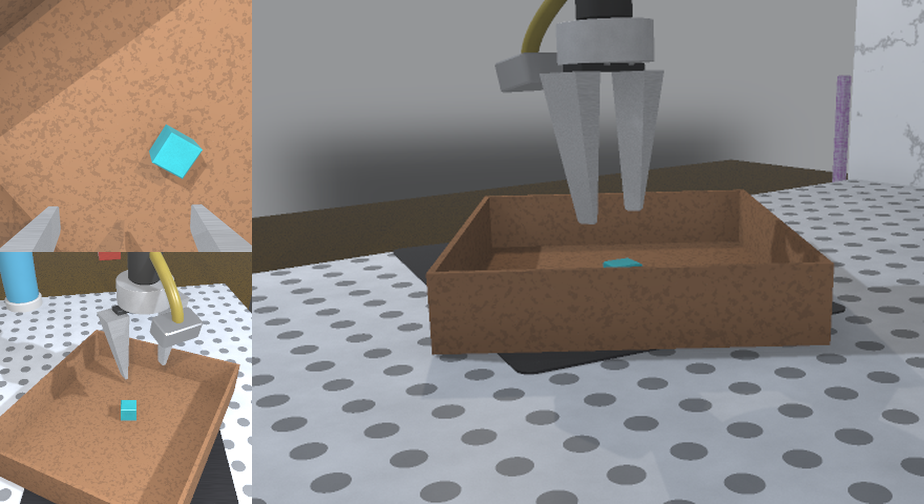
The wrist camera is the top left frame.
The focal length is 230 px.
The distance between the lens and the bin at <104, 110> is 6.6 in.
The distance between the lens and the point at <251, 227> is 7.5 in.
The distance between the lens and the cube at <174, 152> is 5.9 in.
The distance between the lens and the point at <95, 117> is 6.6 in.
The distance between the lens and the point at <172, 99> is 6.5 in.
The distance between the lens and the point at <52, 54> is 6.2 in.
